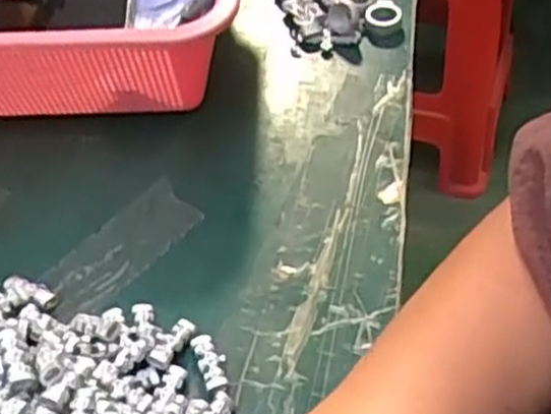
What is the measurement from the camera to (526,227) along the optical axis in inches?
12.82

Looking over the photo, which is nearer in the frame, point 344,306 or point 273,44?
point 344,306

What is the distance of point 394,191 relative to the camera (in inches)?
17.54

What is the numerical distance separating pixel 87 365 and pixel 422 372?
6.17 inches

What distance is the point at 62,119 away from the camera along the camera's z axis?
0.505 metres

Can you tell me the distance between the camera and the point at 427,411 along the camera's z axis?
0.886 feet

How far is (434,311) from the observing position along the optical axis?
317mm

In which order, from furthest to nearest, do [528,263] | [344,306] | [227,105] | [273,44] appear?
[273,44] → [227,105] → [344,306] → [528,263]

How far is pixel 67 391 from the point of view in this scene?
338 mm

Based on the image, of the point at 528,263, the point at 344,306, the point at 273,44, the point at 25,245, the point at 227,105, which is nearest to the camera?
the point at 528,263

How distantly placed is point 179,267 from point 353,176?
0.118 meters

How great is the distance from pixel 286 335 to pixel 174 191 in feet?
0.404

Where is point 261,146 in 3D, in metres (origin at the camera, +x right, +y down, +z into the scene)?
(-0.009, -0.037, 0.488)

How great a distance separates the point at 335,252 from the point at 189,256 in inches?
3.16

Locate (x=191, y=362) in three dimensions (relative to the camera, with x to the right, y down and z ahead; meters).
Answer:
(-0.041, 0.076, 0.369)

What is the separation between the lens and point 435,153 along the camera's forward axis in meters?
1.418

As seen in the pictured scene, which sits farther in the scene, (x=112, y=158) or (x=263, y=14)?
(x=263, y=14)

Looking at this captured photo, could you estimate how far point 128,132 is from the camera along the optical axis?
19.58 inches

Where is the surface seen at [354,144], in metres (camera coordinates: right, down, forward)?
(0.048, -0.038, 0.476)

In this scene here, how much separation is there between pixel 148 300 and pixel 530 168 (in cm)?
19.9

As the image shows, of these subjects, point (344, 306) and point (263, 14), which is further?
point (263, 14)

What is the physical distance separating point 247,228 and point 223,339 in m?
0.078

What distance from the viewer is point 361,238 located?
0.425 metres
